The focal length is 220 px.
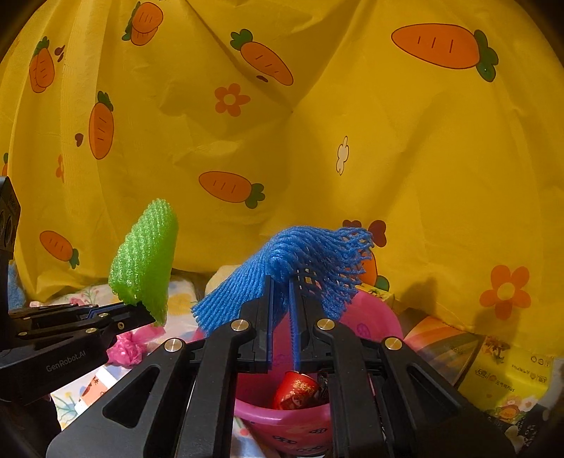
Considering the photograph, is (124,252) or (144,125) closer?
(124,252)

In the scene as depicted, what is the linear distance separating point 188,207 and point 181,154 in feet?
0.446

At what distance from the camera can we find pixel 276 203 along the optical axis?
56.8cm

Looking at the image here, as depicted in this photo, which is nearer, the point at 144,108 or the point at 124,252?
the point at 124,252

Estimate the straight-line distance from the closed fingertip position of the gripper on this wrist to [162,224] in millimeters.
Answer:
118

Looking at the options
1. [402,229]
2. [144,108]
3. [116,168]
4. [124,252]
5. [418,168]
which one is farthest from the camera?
[144,108]

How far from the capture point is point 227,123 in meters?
0.470

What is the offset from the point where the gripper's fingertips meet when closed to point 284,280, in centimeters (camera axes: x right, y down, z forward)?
(0.2, -0.9, -1.3)

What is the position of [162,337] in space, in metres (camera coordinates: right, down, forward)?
(-0.206, 0.187, 0.307)

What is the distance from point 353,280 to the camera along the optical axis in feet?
0.444

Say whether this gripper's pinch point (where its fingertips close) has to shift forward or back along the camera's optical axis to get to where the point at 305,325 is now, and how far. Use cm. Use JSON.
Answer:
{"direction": "back", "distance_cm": 5.0}

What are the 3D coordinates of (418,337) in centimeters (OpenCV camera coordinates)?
(19.9, 15.3, 24.0)

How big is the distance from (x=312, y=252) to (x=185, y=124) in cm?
50.7

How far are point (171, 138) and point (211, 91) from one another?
0.519 feet

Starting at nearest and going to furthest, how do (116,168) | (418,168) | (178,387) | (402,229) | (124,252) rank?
(178,387), (124,252), (418,168), (402,229), (116,168)

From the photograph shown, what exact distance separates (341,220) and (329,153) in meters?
0.136

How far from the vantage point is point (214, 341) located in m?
0.069

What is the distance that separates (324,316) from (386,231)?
310mm

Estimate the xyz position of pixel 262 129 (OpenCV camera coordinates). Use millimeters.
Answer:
(-45, -250, 495)

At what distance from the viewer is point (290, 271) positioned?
0.115 meters

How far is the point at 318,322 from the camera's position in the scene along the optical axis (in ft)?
0.259

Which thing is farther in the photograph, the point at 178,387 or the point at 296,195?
the point at 296,195

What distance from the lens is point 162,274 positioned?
0.467 ft

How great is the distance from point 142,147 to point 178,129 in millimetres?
102

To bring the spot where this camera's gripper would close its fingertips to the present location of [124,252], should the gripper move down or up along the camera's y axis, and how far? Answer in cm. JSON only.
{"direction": "up", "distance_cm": 2.2}

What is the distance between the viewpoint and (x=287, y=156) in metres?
0.526

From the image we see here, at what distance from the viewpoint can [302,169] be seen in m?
0.505
